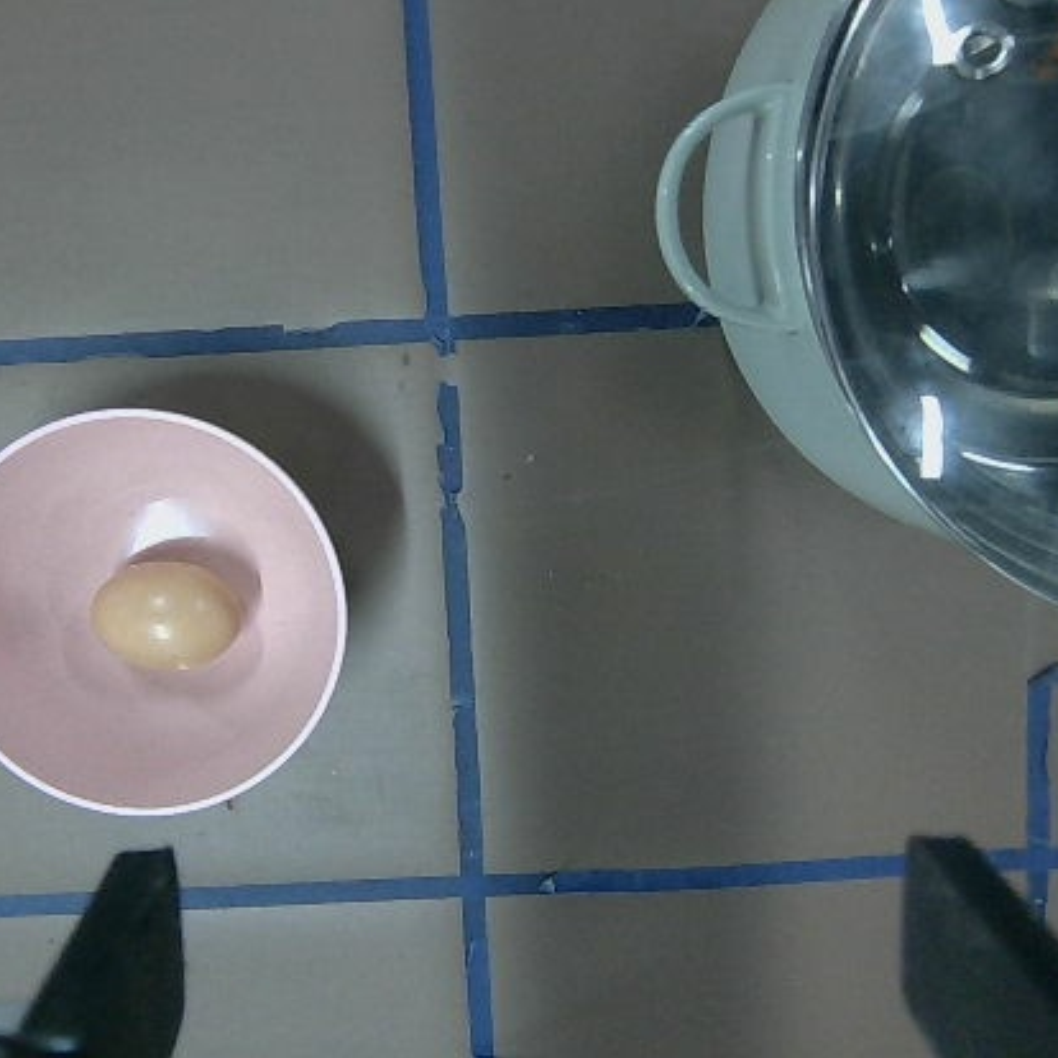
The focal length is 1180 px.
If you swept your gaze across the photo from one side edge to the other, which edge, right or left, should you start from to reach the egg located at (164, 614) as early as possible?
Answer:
left
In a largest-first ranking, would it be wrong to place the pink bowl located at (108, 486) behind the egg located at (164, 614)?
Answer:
yes
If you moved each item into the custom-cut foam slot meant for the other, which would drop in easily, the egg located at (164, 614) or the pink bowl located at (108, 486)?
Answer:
the egg
